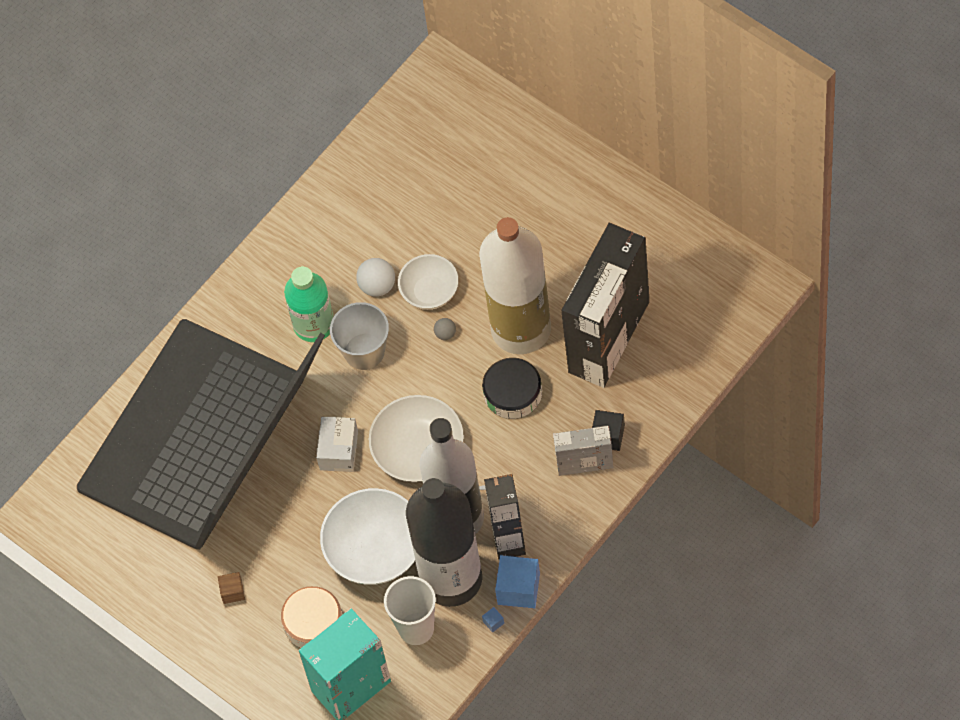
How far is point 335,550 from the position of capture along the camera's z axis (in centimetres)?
509.2

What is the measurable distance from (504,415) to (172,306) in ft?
4.232

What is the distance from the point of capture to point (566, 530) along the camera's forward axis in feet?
16.740

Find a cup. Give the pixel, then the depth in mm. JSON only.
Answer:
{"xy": [411, 609], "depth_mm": 5048}

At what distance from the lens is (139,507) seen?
5.151 m

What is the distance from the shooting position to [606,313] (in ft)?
16.503

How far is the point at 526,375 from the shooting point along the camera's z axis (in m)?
5.174

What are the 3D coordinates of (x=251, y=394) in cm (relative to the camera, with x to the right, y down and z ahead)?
(-33.0, 5.0, 521.6)

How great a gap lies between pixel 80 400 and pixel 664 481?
1023mm

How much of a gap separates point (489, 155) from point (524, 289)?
1.277 ft

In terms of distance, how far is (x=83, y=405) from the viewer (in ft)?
20.484

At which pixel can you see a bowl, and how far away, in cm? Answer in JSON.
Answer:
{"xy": [407, 434], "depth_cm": 518.1}

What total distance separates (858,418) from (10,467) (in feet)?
4.769

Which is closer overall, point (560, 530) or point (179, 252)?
point (560, 530)

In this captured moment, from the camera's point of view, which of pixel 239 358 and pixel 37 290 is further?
pixel 37 290

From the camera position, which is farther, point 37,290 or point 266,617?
point 37,290

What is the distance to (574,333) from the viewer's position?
5.076 m

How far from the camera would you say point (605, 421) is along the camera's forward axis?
5.127 meters

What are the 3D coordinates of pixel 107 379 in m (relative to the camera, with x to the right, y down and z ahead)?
(-0.646, 0.034, 6.262)
